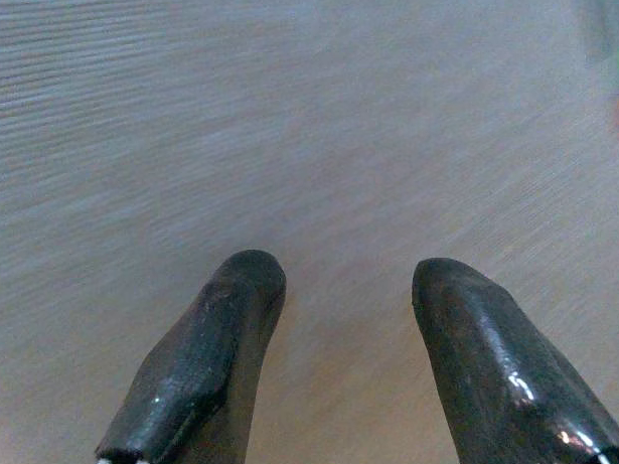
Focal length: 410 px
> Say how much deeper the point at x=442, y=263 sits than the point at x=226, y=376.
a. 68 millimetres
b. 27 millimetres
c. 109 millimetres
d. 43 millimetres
b
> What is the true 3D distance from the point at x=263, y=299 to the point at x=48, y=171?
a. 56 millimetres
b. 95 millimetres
a
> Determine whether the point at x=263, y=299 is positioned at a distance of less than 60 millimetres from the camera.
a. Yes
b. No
b
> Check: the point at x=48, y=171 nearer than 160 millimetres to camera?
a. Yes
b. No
a
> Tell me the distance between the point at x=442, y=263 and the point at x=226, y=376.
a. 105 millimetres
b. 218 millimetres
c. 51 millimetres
c
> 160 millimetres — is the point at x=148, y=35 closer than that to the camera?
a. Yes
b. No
a
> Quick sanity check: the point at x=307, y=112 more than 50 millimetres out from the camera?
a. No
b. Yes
b
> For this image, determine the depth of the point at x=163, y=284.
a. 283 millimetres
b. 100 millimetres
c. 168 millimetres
b
